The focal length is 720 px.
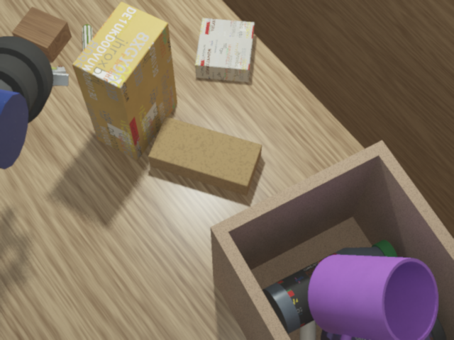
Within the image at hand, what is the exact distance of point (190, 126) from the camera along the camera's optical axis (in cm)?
90.3

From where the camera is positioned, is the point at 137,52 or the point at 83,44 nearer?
the point at 137,52

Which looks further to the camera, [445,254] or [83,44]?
[83,44]

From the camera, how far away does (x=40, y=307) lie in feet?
2.73

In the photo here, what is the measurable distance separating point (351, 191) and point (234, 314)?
0.631 feet

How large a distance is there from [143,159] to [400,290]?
1.222ft

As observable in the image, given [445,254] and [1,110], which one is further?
[445,254]

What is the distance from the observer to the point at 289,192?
0.71m

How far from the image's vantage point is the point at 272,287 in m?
0.74

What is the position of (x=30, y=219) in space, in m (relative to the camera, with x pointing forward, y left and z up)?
(0.880, 0.241, -0.061)

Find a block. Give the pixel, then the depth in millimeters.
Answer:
[44, 32], 962 millimeters

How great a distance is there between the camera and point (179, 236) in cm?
87.1

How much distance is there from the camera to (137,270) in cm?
85.3

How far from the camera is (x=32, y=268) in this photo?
853mm

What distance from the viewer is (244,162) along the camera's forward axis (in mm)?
881

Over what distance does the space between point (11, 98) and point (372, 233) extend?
0.48 meters

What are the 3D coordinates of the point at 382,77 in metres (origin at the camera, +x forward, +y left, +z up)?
(1.458, -0.317, 0.188)

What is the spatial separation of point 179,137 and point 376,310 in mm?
365
